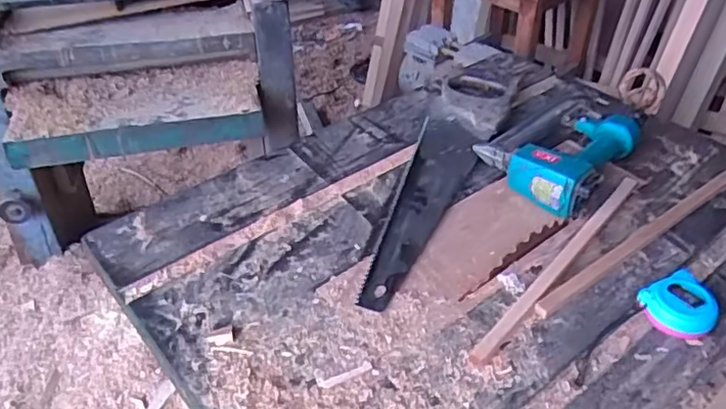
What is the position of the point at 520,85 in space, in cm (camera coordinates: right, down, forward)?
(26.3, -19.8, 101.3)

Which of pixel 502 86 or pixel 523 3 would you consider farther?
pixel 523 3

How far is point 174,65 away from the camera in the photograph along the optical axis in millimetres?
1395

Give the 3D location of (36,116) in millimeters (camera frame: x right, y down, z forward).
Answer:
(-692, -187, 1287)

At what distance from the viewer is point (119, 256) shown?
727mm

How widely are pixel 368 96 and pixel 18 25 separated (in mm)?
1361

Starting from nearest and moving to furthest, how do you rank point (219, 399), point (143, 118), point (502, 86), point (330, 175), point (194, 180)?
1. point (219, 399)
2. point (330, 175)
3. point (502, 86)
4. point (143, 118)
5. point (194, 180)

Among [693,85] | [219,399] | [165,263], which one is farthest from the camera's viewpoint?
[693,85]

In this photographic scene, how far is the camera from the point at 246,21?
52.93 inches

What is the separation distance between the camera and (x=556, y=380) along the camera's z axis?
577 mm

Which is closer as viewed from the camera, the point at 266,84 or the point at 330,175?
the point at 330,175

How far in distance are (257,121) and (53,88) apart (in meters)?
0.47

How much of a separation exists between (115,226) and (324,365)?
1.153ft

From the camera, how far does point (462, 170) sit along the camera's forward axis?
0.83 meters

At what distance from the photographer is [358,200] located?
31.14 inches

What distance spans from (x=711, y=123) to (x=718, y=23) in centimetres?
35.4

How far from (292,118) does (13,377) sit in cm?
83.6

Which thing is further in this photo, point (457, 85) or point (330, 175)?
point (457, 85)

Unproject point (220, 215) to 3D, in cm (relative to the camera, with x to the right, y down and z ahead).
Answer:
(-18.3, 1.4, 78.1)

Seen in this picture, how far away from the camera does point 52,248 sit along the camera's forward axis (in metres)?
1.54

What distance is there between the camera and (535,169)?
2.431 ft

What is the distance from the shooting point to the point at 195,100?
52.79 inches

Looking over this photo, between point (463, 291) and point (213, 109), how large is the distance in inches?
31.48
